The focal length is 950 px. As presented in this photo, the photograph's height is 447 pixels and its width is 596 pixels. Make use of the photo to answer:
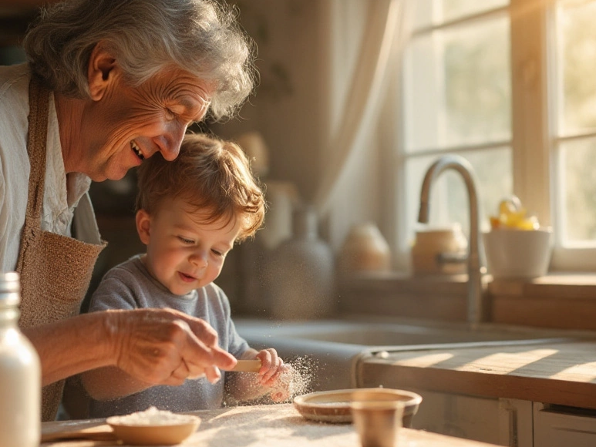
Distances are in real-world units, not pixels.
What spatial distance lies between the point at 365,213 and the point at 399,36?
0.61 meters

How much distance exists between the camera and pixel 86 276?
1728 millimetres

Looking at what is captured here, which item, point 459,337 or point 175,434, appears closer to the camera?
point 175,434

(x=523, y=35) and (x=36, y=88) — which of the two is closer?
(x=36, y=88)

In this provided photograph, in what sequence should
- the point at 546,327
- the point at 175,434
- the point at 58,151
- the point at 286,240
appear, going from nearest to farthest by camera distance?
the point at 175,434 < the point at 58,151 < the point at 546,327 < the point at 286,240

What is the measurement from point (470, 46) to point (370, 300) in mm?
860

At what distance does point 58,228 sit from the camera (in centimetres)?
169

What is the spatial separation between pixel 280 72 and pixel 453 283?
1176 mm

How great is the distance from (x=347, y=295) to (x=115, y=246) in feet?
3.27

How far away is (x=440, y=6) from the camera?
316 cm

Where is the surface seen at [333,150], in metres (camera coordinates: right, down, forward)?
(0.12, -0.24, 3.20)

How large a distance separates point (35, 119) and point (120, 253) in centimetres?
203

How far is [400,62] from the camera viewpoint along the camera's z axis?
3269mm

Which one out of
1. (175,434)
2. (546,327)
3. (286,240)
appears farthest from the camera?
(286,240)

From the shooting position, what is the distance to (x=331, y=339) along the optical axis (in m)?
2.68

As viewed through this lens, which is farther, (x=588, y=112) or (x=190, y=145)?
(x=588, y=112)

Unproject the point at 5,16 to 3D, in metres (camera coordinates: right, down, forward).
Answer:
(-1.04, -0.74, 3.33)

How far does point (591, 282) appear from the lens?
7.54 feet

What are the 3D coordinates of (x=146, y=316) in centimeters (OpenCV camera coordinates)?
(-19, 12, 117)

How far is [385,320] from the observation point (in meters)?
2.88

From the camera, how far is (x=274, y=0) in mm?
3505

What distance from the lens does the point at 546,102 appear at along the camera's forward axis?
269 cm

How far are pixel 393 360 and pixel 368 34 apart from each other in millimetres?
1476
